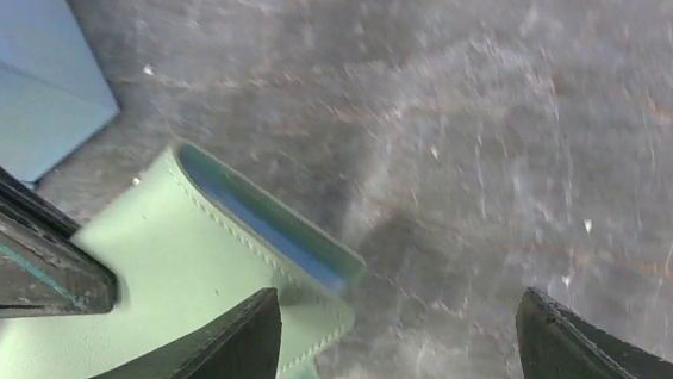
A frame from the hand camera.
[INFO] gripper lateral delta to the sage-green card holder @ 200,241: Left: 0.056 metres.
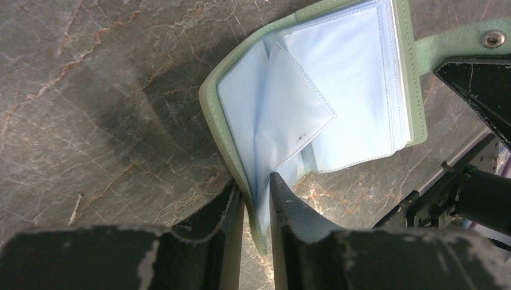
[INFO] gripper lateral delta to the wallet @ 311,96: Right: 0.031 metres.
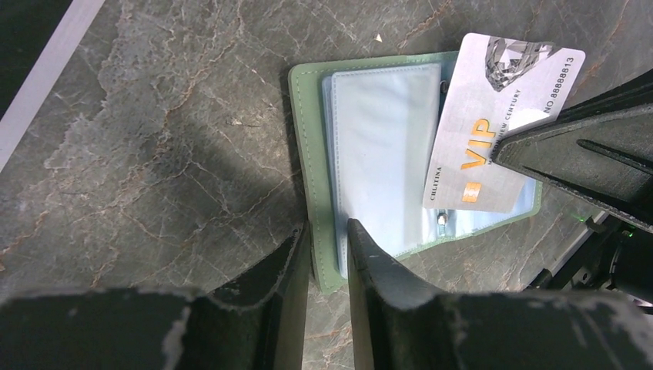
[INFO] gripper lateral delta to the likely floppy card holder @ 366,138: Right: 0.017 metres.
